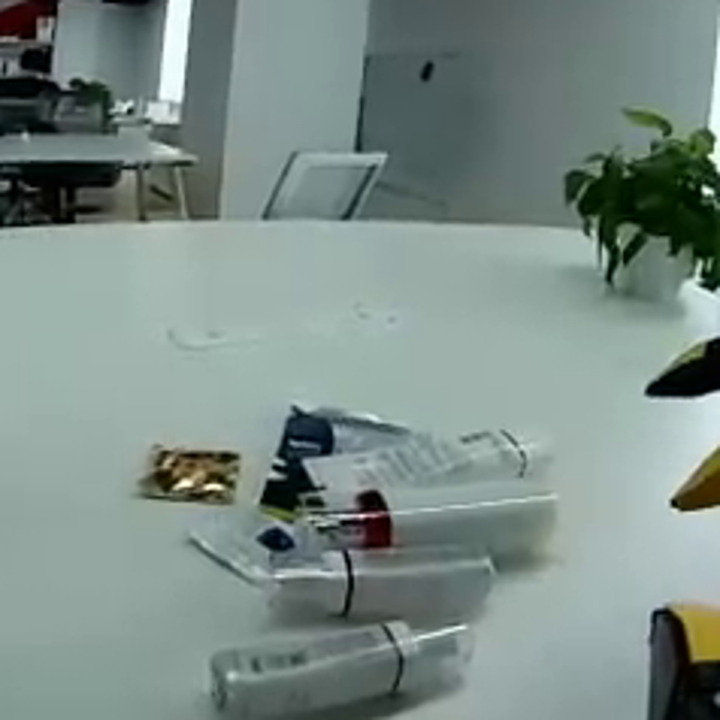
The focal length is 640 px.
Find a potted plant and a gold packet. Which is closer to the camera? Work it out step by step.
Potted plant: at (667, 198), depth: about 94.3 cm
Gold packet: at (192, 476), depth: about 43.1 cm
Comparison: 43.1 < 94.3
Closer to the camera: gold packet
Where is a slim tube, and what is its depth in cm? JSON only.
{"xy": [352, 582], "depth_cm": 30.9}
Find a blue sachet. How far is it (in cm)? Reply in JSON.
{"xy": [322, 434], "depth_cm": 49.8}
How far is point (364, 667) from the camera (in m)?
0.26
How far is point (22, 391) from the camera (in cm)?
52.1
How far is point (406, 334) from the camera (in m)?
0.74
